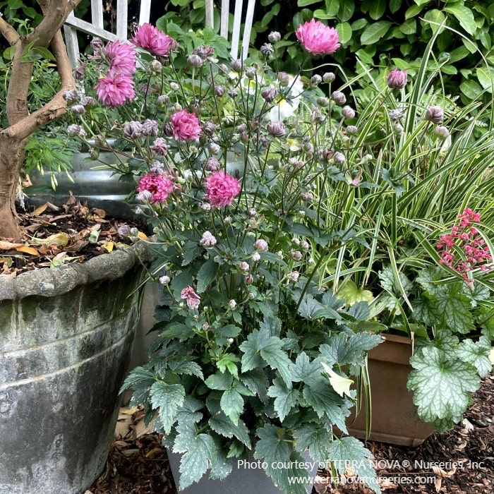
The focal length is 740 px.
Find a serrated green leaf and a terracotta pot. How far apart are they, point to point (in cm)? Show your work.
Serrated green leaf: at (441, 385), depth ≈ 108.4 cm
Terracotta pot: at (390, 398), depth ≈ 119.2 cm
Gap in the image plane ≈ 6.7 cm
Depth gap = 119.2 − 108.4 = 10.8 cm
Distance = √(gap in the image plane² + depth gap²) = √(6.7² + 10.8²) = 12.7 cm
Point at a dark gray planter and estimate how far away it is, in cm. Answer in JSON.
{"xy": [237, 478], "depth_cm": 100.8}
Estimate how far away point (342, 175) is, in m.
0.962
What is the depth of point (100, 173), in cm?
124.3
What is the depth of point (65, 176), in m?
1.237
